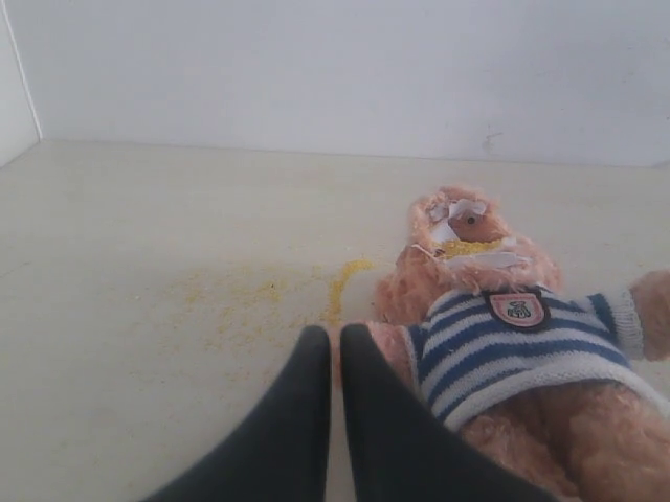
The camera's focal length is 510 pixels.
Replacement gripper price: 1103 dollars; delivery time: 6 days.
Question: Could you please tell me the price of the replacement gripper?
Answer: The replacement gripper costs 1103 dollars.

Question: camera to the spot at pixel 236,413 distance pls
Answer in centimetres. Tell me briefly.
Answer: Estimated at 32.5 cm.

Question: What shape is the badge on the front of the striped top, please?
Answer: Shield-shaped

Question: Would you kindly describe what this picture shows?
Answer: A pinkish plush toy in a blue and white striped top lies on a pale surface with yellow grains scattered beside it, while dark gripper fingers reach in from the bottom edge.

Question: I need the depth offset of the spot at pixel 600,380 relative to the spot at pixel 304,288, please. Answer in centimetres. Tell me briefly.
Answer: Depth difference is -19.1 cm.

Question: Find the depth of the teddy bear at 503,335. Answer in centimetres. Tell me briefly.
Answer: Depth: 26.9 cm.

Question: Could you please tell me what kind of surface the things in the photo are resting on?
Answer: A plain, pale flat surface

